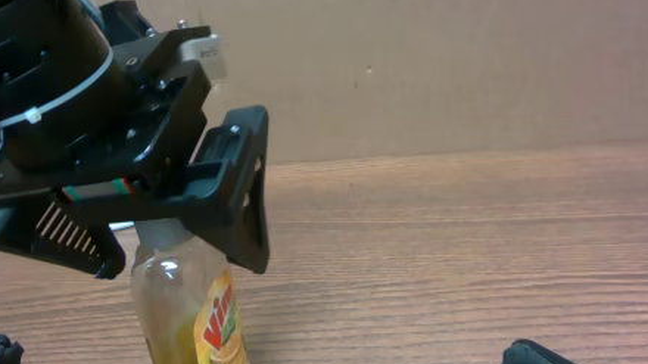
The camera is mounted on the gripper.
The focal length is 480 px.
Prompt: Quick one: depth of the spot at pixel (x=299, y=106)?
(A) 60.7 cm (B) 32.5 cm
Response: (A)

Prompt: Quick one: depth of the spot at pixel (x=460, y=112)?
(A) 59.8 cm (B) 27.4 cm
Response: (A)

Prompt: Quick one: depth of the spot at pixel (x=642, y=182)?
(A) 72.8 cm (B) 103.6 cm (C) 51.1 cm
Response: (C)

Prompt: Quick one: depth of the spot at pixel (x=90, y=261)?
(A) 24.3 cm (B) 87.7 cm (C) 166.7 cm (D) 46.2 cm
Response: (A)

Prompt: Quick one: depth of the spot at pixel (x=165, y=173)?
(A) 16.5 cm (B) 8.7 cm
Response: (A)

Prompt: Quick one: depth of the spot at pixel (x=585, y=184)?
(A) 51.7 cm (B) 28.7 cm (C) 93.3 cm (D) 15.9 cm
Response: (A)

